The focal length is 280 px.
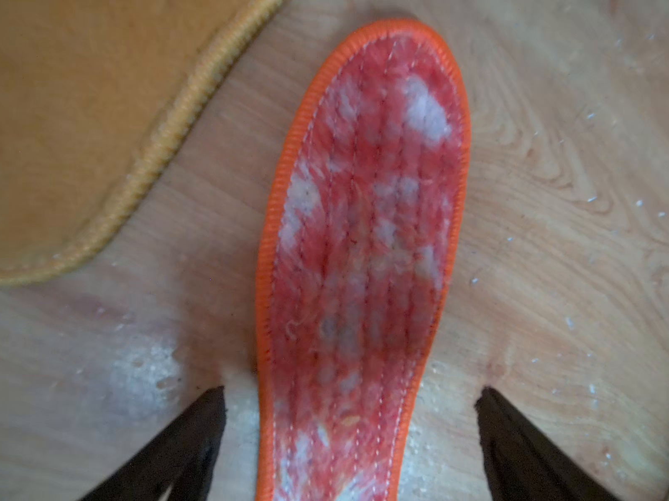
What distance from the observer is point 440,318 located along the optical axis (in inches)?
4.27

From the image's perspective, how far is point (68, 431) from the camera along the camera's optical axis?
0.299 feet

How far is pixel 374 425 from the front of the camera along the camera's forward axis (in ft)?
0.353

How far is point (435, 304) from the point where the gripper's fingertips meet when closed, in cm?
4.5

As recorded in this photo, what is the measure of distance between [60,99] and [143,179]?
0.092ft

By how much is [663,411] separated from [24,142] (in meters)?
0.310

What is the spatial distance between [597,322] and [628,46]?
0.127m

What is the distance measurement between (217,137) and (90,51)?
1.45 inches

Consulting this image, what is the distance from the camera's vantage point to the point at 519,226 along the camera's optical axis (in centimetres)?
12.1

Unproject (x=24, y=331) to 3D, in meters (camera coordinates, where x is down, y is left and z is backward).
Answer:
(0.022, 0.089, -0.086)

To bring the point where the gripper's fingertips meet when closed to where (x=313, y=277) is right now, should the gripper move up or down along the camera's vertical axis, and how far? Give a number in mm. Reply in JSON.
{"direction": "up", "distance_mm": 40}

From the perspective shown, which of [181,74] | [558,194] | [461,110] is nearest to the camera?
[181,74]

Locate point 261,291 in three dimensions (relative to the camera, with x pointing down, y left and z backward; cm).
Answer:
(1.2, 2.3, -9.3)

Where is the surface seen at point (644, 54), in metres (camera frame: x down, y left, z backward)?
(-0.090, -0.151, -0.127)

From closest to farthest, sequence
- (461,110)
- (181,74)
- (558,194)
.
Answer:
(181,74) < (461,110) < (558,194)

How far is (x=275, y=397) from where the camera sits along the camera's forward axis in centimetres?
9.8

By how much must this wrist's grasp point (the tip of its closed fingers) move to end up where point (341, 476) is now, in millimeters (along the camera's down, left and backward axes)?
(31, 2, -10)

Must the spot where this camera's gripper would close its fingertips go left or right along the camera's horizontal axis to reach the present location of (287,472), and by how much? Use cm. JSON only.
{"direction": "left", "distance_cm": 2.1}

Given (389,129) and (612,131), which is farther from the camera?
(612,131)

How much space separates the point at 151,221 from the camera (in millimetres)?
89

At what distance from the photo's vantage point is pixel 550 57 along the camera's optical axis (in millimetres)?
115

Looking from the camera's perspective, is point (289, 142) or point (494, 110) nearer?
point (289, 142)

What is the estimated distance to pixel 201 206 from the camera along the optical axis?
0.091 meters

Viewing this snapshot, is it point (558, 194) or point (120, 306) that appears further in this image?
point (558, 194)

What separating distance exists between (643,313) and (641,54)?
12.4 cm

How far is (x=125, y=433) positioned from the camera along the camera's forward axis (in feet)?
0.311

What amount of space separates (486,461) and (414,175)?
0.090 meters
